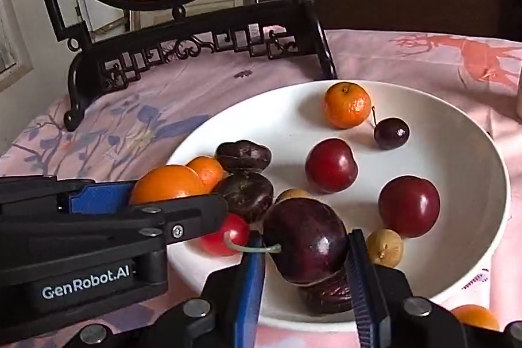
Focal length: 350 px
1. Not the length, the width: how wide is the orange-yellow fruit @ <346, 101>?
4.4 cm
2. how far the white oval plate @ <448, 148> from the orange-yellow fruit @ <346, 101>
9.9 cm
